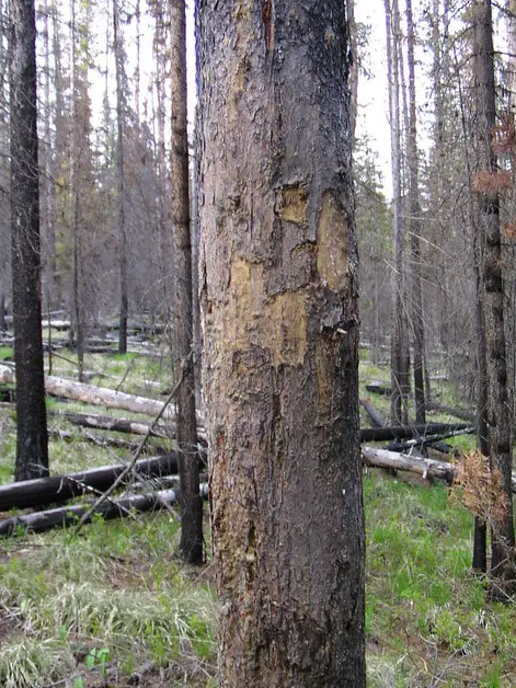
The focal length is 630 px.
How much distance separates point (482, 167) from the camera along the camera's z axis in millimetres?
6537

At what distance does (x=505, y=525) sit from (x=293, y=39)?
19.4 ft

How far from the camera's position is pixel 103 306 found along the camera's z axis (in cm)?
3007

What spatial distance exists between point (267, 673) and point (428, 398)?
54.8 feet

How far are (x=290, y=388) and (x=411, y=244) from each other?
44.4ft

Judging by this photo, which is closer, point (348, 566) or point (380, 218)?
point (348, 566)

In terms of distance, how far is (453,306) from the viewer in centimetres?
1193

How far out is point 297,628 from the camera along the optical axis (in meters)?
1.58

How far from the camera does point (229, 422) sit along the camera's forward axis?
1.67m

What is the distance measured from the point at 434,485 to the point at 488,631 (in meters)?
5.69

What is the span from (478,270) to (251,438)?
695 centimetres

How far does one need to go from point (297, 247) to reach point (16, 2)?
8.18 m

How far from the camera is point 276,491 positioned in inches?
62.8

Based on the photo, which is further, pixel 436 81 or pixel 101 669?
pixel 436 81

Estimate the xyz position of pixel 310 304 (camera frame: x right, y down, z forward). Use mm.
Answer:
(134, -101, 1608)

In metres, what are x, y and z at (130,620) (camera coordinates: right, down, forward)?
(-1.00, 2.18, 4.92)

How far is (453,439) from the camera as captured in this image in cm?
1447

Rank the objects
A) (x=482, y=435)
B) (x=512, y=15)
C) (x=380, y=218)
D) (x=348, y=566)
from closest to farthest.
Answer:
1. (x=348, y=566)
2. (x=512, y=15)
3. (x=482, y=435)
4. (x=380, y=218)

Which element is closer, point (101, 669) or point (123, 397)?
point (101, 669)

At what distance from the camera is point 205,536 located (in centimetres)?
779

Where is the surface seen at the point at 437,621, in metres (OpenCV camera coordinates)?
(1.71, 2.64, 5.88)

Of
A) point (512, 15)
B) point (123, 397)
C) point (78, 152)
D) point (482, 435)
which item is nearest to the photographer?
point (512, 15)

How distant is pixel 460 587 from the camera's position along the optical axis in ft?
21.5
